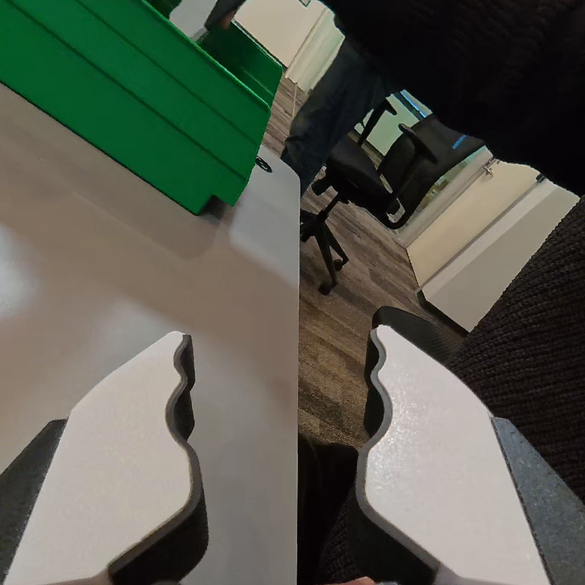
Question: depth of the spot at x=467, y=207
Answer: 3659 mm.

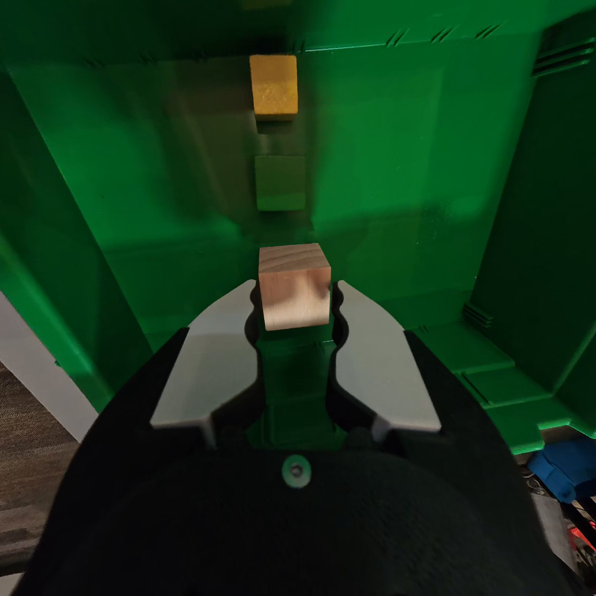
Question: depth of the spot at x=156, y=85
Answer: 119 mm.

